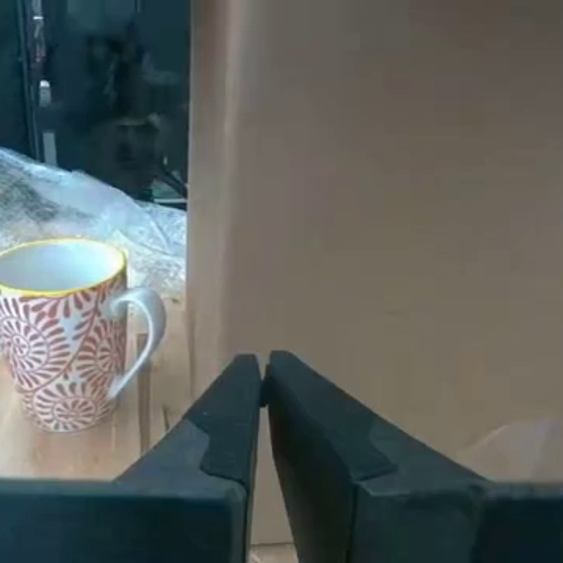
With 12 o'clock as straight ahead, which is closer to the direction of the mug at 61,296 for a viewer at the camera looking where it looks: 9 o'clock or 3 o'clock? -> 9 o'clock.
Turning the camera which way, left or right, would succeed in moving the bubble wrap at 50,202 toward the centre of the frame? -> Left.
